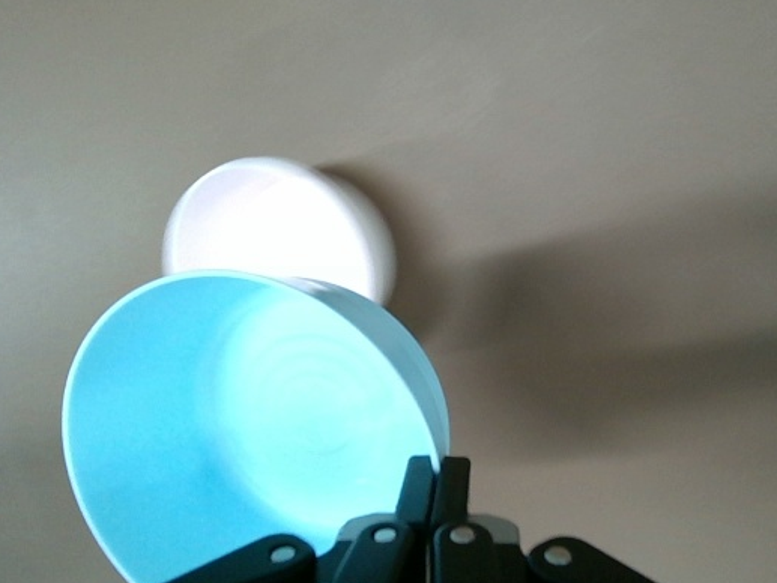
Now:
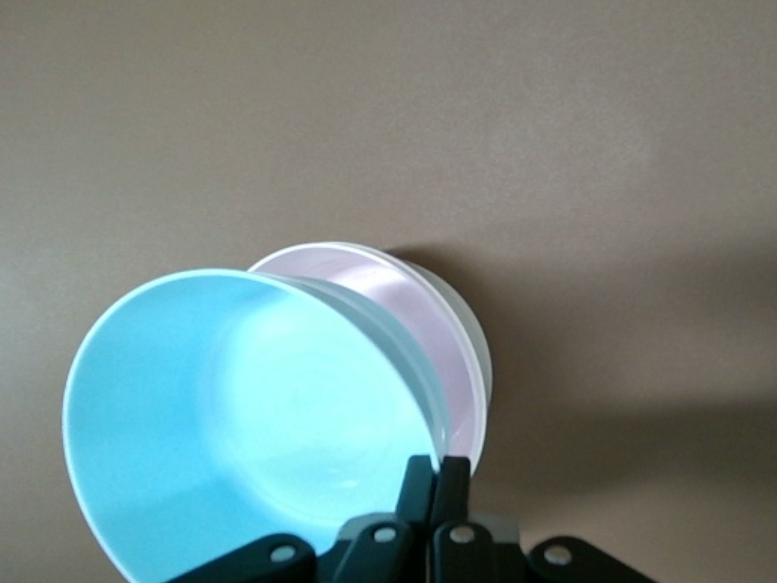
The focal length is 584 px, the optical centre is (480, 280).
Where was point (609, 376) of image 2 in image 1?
[473, 259]
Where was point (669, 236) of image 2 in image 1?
[510, 150]
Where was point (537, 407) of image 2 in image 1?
[423, 286]
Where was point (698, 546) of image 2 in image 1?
[541, 382]
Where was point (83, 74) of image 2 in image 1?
[44, 25]
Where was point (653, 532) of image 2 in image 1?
[510, 374]
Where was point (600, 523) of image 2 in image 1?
[473, 370]
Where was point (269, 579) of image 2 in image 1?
on the gripper
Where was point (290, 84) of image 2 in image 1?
[219, 34]
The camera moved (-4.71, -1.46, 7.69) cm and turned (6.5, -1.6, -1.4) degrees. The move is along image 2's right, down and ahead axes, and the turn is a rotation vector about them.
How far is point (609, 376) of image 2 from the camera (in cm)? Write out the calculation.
Same point in image 1: (473, 259)
Lens distortion: small
With the camera's turn undone = (473, 259) rotated by (-6.5, 1.6, 1.4) degrees = (489, 325)
Shift in x = 489 - 609 = -120 px
Pixels from centre = 489 - 480 = 9 px
Depth = (focal length * move right - pixels from centre * move ahead) / shift = (584 * (-4.71) - 9 * 7.69) / (-120) = (-2750.64 - 69.21) / (-120) = -2819.85 / (-120) = 23.5 cm
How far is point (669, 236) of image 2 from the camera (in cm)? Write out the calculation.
Same point in image 1: (510, 150)
Lens distortion: small
With the camera's turn undone = (510, 150) rotated by (-6.5, 1.6, 1.4) degrees = (528, 219)
Shift in x = 528 - 669 = -141 px
Pixels from centre = 528 - 480 = 48 px
Depth = (focal length * move right - pixels from centre * move ahead) / shift = (584 * (-4.71) - 48 * 7.69) / (-141) = (-2750.64 - 369.12) / (-141) = -3119.76 / (-141) = 22.1 cm
